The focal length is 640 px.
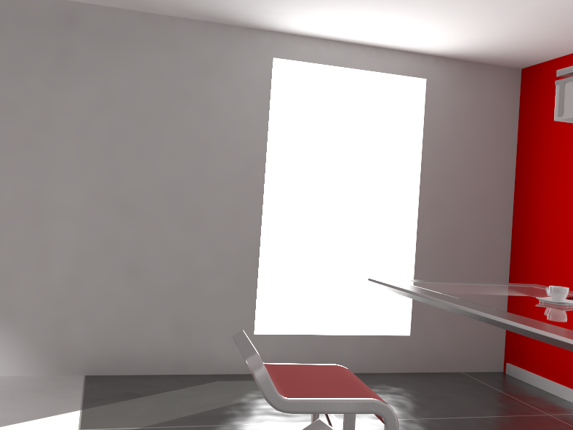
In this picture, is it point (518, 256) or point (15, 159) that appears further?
point (518, 256)

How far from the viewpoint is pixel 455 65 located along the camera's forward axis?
17.4 ft

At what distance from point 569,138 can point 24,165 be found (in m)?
3.98

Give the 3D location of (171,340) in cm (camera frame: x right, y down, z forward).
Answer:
(-84, 91, 473)

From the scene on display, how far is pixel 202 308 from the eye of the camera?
4786 millimetres

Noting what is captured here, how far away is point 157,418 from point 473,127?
3398 millimetres

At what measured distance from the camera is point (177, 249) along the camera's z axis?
4728 mm

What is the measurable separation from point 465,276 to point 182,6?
3105 millimetres

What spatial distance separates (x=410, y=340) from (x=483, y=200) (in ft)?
4.35

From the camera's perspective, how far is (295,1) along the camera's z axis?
13.6 feet

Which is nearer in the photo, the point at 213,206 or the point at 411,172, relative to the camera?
the point at 213,206

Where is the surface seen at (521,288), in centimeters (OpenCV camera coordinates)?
(94, 29, 258)

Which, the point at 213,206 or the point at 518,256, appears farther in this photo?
the point at 518,256

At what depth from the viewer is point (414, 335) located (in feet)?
17.3

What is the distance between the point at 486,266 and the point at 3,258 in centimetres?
375

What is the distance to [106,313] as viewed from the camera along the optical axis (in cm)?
460

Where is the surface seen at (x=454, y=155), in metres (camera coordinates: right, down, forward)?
(1.40, -0.50, 5.33)

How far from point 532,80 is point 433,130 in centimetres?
95

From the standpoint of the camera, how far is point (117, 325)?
4.63 m

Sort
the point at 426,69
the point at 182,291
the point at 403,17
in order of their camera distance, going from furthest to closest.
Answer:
the point at 426,69
the point at 182,291
the point at 403,17

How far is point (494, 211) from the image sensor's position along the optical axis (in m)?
5.44

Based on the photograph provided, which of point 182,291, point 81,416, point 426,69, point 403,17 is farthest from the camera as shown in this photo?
point 426,69

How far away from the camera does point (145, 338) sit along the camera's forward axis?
4681mm
